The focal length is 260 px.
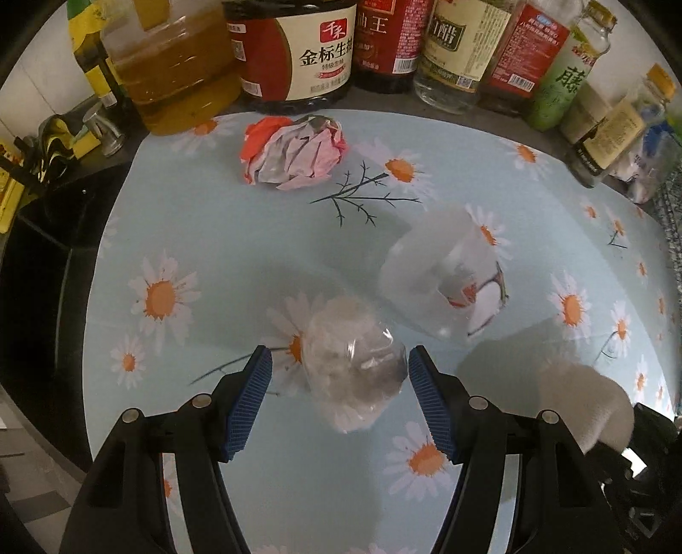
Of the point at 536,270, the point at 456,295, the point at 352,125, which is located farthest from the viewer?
the point at 352,125

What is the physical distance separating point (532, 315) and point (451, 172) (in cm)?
12.2

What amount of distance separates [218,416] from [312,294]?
0.296ft

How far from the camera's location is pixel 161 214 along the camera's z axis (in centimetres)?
15.7

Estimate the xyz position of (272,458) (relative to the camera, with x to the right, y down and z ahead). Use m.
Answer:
(-0.040, 0.099, 0.123)

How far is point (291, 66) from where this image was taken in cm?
13.5

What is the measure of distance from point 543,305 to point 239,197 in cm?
23.0

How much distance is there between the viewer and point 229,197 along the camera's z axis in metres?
0.162

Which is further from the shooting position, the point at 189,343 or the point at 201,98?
the point at 201,98

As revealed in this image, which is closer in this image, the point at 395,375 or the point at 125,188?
the point at 395,375

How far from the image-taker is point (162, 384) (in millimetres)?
129

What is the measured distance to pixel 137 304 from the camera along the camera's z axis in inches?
5.53

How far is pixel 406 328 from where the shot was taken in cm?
14.5

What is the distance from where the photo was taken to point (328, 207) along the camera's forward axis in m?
0.162

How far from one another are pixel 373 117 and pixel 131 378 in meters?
0.270

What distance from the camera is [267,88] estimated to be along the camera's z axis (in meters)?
0.154

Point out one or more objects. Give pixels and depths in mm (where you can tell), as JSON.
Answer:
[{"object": "flat clear plastic bag", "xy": [443, 272]}, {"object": "dark sink", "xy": [38, 272]}, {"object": "crumpled clear plastic wad", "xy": [354, 367]}, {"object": "daisy tablecloth", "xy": [192, 239], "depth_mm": 153}]

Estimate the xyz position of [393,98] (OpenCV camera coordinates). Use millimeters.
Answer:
(47, -172, 195)
